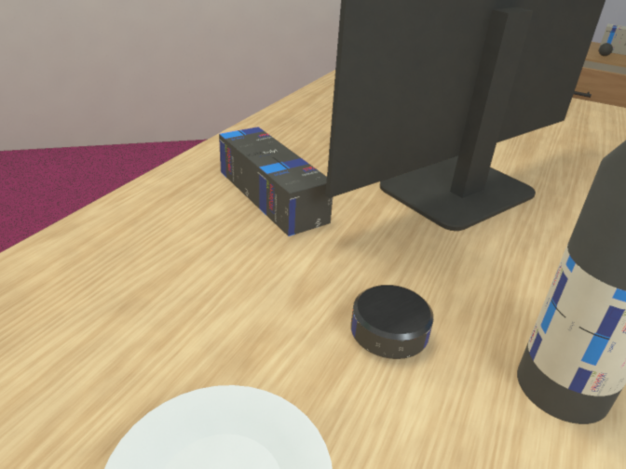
1. Measure the box seen at (276, 180) to the monitor seen at (450, 97), straight line. Use centimetres. No need to be exact.
26
2. Depth of the surface at (304, 457) from the viewer (centimetres)? No need to be exact.
41
3. From where the camera is, is the can seen at (391, 321) the more distant one compared to the box seen at (276, 180)?
No
